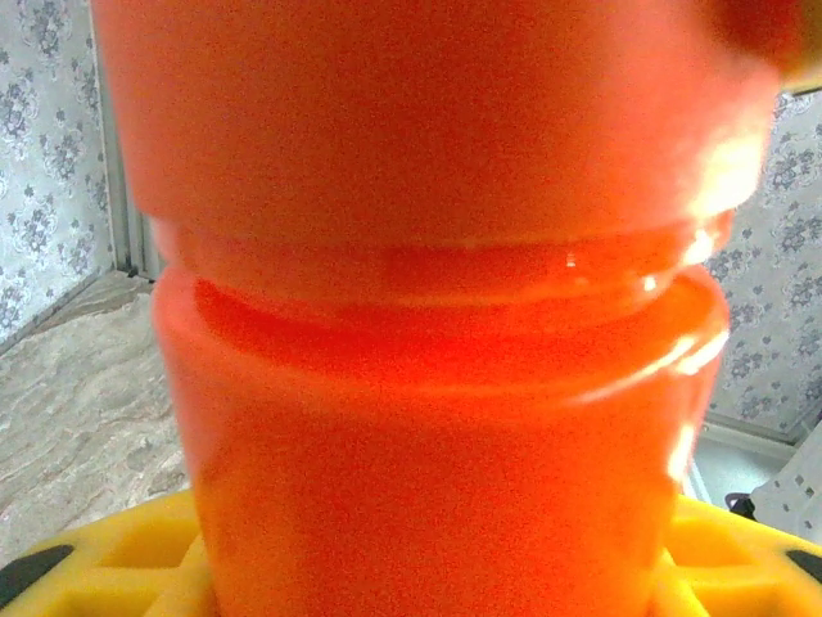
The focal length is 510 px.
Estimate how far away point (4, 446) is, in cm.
44.4
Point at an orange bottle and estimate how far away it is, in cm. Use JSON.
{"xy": [441, 320], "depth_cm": 4.7}
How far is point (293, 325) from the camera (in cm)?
4.9
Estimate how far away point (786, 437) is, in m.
0.76
